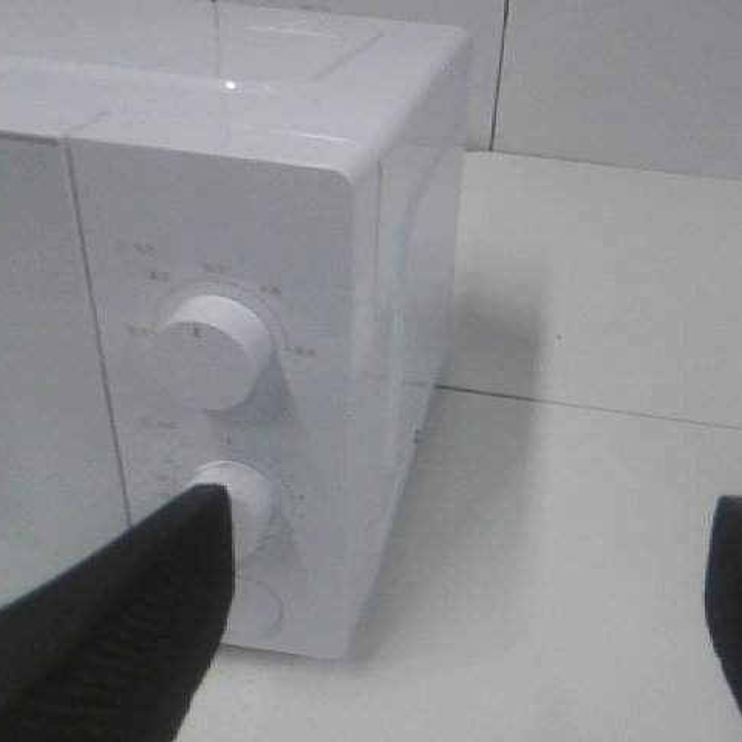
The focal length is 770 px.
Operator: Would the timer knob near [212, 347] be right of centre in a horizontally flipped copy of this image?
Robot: yes
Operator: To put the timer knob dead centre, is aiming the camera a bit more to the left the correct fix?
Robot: yes
